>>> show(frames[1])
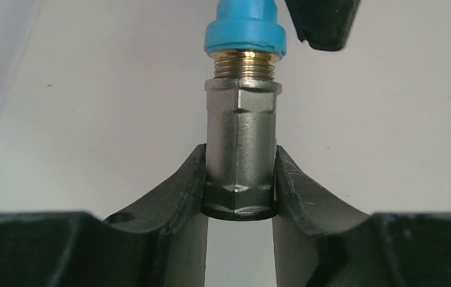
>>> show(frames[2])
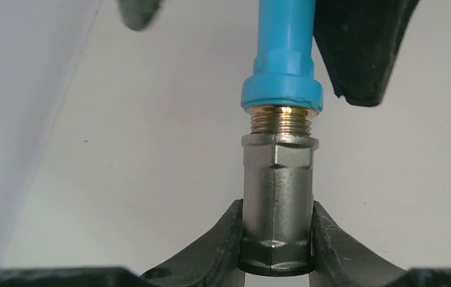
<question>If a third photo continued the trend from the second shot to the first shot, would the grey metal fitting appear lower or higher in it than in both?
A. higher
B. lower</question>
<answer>A</answer>
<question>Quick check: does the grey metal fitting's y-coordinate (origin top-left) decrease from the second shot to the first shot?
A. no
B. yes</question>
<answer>B</answer>
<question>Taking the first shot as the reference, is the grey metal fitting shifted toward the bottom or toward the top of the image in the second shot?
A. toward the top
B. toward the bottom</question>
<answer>B</answer>
